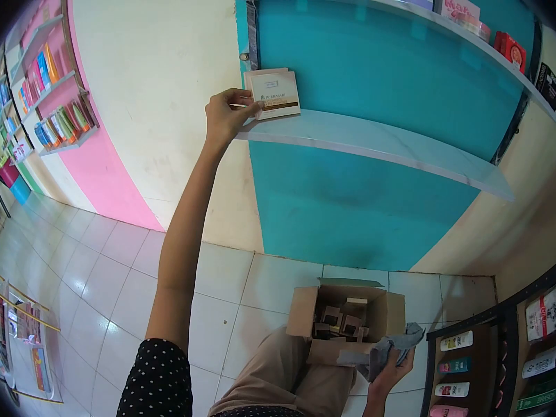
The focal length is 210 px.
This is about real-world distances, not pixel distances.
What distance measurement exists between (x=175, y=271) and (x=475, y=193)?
0.708 metres

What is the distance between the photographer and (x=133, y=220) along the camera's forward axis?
3.222ft

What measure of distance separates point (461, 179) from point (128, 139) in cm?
86.8

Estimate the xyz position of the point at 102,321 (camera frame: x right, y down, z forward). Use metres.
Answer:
(-0.861, 0.536, 0.662)

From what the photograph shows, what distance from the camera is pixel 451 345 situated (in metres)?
0.457

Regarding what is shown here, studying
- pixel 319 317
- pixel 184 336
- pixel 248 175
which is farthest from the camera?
pixel 319 317

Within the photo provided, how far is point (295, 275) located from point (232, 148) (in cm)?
57.7

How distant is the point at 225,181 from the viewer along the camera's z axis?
60.6 cm

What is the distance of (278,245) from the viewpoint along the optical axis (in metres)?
0.829

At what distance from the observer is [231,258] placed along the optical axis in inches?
35.16

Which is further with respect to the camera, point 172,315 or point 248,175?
point 248,175

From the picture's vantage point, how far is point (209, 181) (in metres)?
0.286

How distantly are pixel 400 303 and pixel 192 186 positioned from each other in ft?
2.272

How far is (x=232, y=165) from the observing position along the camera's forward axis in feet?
1.812

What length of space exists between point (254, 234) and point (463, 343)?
0.910 metres

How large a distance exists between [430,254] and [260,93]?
0.844 metres

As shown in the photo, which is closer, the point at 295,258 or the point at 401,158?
the point at 401,158

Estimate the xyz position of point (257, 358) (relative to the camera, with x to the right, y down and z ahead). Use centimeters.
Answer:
(-6.1, 42.7, 49.7)

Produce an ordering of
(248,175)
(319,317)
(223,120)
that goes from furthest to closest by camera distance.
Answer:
(319,317)
(248,175)
(223,120)

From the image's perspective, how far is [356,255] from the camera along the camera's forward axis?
2.592 feet

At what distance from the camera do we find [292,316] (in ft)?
1.924

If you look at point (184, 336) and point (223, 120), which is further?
point (223, 120)

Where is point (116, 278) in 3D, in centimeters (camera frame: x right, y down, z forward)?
(-81.5, 34.3, 80.4)
